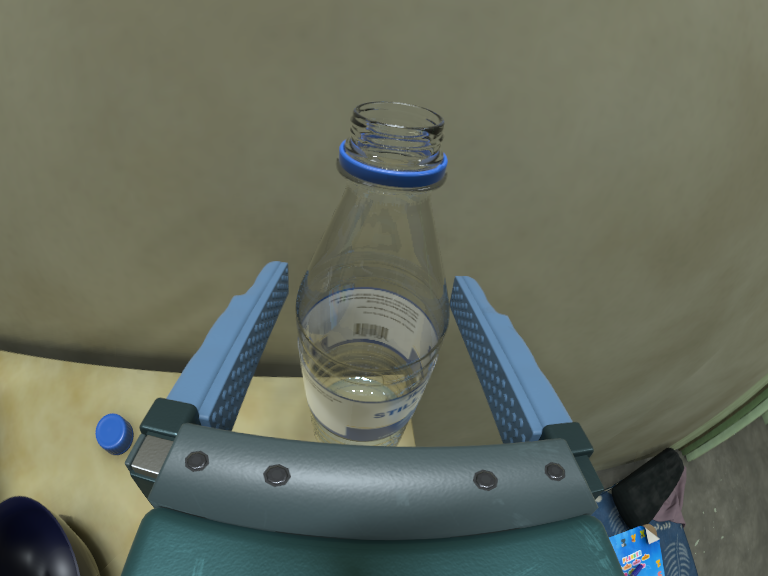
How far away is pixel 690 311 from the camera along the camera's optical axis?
0.996 ft

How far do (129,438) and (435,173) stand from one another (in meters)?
0.269

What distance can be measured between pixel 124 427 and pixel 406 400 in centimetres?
21.4

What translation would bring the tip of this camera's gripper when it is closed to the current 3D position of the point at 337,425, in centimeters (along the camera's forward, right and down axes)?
(-0.9, -1.6, 6.9)

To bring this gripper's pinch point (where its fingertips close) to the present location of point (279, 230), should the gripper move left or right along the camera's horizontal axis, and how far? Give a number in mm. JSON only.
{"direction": "left", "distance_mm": 50}

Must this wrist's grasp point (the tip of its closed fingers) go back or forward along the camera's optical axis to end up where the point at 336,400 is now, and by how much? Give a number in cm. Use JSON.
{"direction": "back", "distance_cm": 2.9}

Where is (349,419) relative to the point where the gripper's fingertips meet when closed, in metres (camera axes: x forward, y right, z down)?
(-0.019, -0.009, 0.062)

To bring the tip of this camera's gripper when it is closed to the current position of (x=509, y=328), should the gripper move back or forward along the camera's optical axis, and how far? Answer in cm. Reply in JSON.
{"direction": "back", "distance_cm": 4.3}

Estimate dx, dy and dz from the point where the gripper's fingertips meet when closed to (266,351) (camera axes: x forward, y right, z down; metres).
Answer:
(0.089, -0.086, 0.052)

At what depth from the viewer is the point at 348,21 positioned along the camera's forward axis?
0.354 feet

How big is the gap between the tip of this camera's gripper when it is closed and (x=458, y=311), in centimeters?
4.4

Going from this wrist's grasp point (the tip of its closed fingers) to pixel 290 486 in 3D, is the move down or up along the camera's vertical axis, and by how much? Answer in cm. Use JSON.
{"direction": "down", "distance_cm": 3.5}

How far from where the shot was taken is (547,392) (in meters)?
0.092

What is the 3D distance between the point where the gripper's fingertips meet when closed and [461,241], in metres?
0.065

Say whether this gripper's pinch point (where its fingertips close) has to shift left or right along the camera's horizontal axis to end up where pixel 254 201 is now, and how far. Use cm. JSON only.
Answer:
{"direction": "left", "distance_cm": 6.0}

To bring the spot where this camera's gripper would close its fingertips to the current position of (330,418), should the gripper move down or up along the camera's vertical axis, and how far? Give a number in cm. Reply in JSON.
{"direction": "down", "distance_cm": 6.5}

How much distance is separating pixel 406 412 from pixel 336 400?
0.127 feet

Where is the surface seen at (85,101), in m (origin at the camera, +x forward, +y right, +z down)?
(0.105, -0.145, -0.090)

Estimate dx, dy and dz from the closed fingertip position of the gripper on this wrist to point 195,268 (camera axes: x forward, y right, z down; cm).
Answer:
(2.2, -10.9, -1.0)

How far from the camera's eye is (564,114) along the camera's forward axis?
0.142 metres
